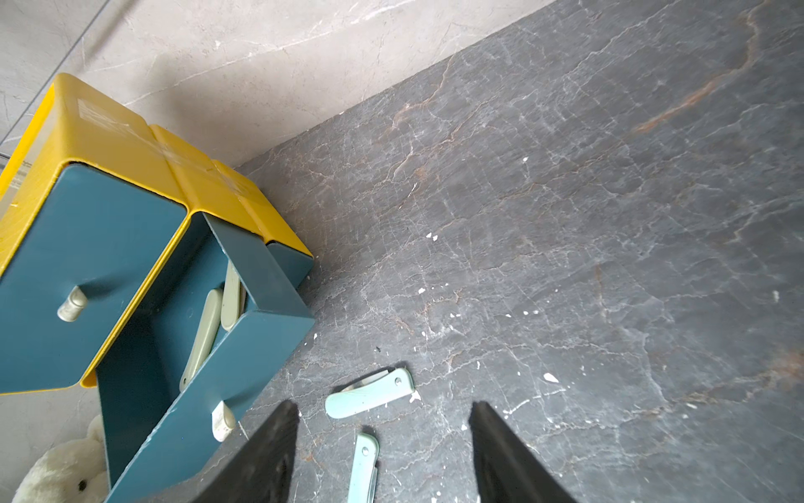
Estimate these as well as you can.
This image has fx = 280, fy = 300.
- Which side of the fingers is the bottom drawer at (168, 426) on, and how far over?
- Roughly 150 mm left.
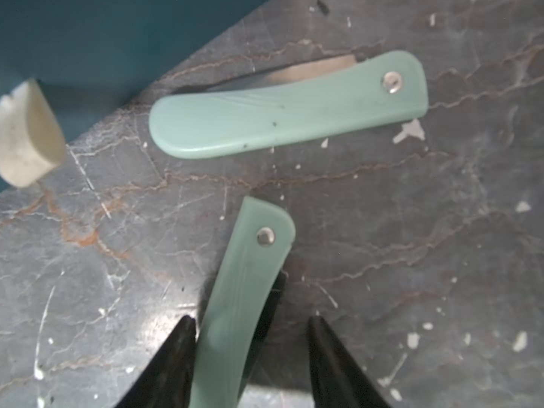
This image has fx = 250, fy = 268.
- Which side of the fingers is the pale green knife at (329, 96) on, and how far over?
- Roughly 25 mm right.
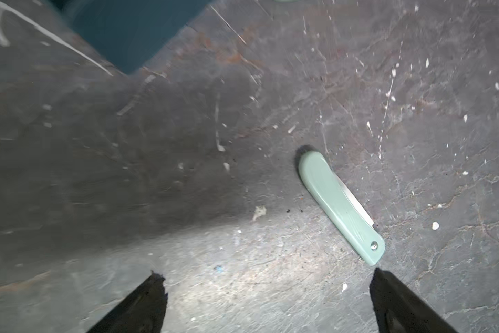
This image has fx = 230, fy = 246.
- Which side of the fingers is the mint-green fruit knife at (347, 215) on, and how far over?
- Roughly 57 mm right.
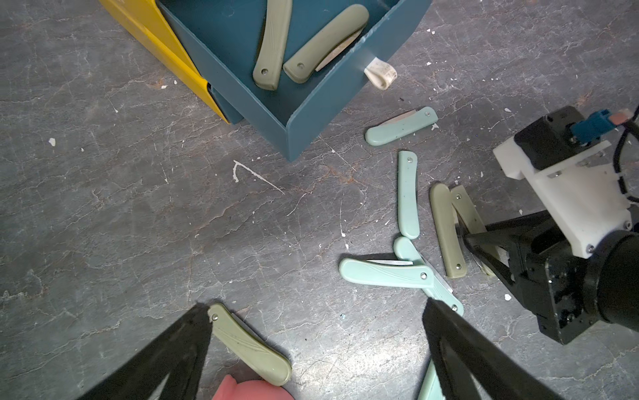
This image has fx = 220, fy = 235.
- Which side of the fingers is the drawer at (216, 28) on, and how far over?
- Roughly 92 mm left.
